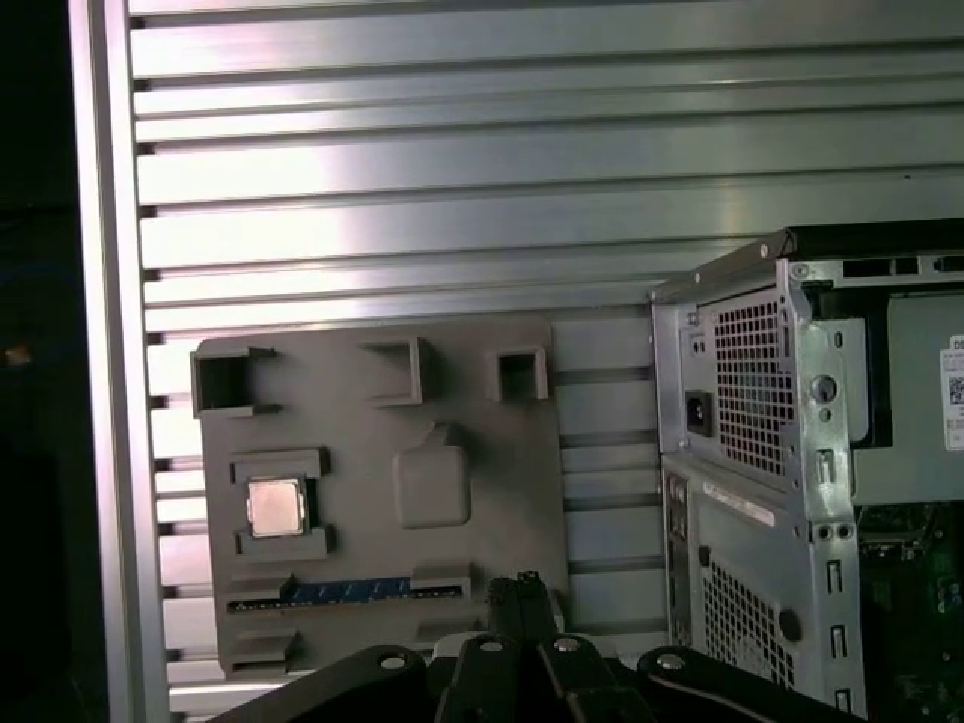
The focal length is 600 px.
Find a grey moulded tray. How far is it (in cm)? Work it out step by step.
Position in the image: (469, 392)
Opposite edges: (209, 511), (560, 478)
Size in the image = √((560 − 209)² + (511 − 478)²) = 353 px
Physical size ≈ 21.8 cm
Depth = focal length × physical size ÷ size in the image = 600 × 21.8 ÷ 353 = 37.1 cm
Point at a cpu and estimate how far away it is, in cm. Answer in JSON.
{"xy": [274, 508], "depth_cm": 35.3}
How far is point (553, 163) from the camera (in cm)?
37.7
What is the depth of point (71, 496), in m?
1.210
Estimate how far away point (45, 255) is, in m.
1.210
